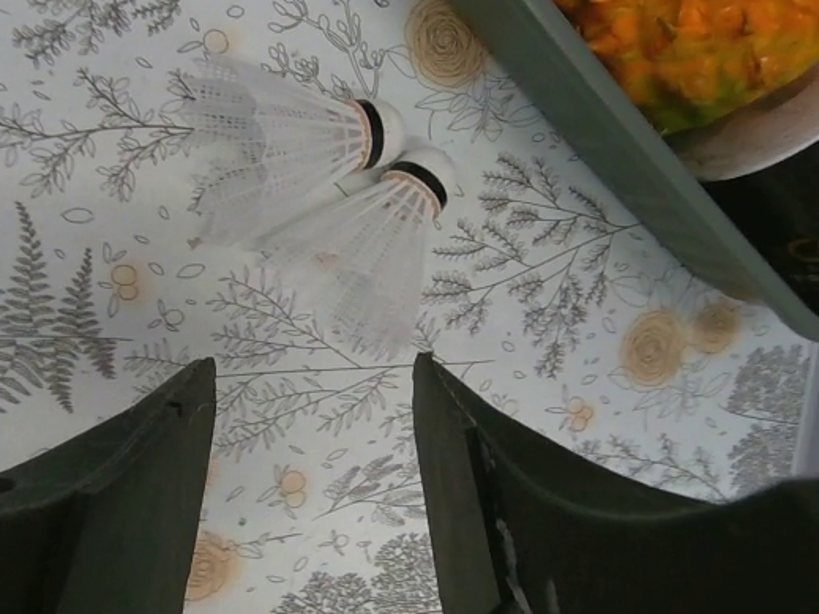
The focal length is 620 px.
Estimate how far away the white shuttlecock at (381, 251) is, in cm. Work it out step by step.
Physical size ≈ 5.8 cm
Edge pixels: (349, 197), (418, 312)
Apparent size = √((418 − 349)² + (312 − 197)²) = 134 px
Distance from the camera = focal length × physical size ÷ apparent size = 620 × 5.8 ÷ 134 = 26.8 cm
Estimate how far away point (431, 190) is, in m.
0.23
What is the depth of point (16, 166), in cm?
21.6
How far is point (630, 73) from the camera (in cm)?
21.7
